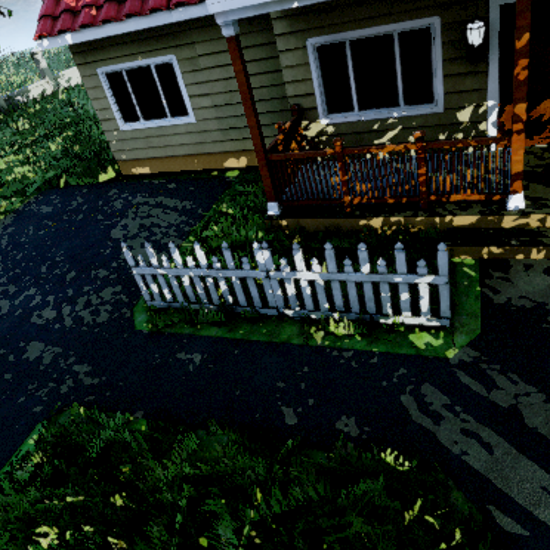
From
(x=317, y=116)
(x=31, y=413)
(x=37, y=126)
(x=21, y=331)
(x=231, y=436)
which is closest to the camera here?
(x=231, y=436)

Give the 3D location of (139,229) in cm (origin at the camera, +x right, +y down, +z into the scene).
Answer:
(-249, -87, 865)

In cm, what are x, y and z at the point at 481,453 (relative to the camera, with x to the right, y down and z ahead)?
(171, 145, 406)

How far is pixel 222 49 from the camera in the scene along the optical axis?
8.62 m

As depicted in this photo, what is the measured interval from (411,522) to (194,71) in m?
8.41

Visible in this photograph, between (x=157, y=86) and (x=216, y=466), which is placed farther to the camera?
(x=157, y=86)

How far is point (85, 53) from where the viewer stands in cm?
965

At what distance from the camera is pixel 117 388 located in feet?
18.5

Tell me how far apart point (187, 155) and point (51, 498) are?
751 centimetres

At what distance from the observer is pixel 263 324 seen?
5.94 metres

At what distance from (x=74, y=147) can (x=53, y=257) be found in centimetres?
590

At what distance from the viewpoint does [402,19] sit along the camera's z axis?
21.6 ft

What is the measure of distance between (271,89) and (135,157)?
3.92 m

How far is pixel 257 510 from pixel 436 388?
1.98m

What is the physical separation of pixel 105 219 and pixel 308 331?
5.59m

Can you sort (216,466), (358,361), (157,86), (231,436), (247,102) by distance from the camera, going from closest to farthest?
1. (216,466)
2. (231,436)
3. (358,361)
4. (247,102)
5. (157,86)

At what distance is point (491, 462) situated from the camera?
3.98 meters

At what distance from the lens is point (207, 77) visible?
9072mm

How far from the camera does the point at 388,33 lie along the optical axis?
6.77m

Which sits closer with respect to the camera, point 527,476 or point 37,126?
point 527,476

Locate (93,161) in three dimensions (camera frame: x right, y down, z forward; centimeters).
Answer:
(-481, -305, 1235)

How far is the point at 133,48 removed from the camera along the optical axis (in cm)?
919

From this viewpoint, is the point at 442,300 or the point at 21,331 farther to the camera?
the point at 21,331
